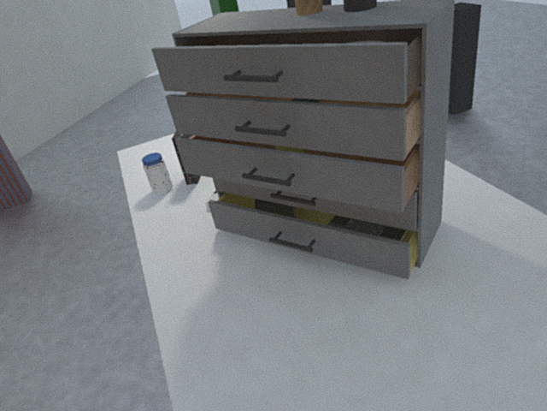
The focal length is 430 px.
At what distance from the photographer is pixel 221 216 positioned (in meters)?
1.083

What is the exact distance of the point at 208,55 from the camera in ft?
2.581

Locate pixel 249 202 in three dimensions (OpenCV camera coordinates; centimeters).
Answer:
(-6.6, -0.8, 120.3)

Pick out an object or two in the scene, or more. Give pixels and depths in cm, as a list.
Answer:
- jar (157,173): 129.9 cm

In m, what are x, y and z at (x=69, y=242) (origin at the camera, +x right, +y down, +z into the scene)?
(-1.229, 0.224, 2.598)

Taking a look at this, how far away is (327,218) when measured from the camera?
3.545ft

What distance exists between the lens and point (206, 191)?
131.4cm

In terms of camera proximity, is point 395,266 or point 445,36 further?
point 395,266

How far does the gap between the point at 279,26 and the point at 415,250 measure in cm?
51.5

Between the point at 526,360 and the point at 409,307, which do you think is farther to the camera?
the point at 409,307

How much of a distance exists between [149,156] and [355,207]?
705 millimetres

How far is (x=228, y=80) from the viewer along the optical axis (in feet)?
2.453

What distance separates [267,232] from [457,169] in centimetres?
56.6

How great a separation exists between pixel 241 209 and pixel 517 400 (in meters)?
0.649

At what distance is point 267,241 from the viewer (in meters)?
1.042

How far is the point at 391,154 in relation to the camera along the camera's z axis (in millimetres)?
698

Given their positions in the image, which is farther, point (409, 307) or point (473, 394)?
point (409, 307)

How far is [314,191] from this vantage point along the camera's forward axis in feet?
2.681
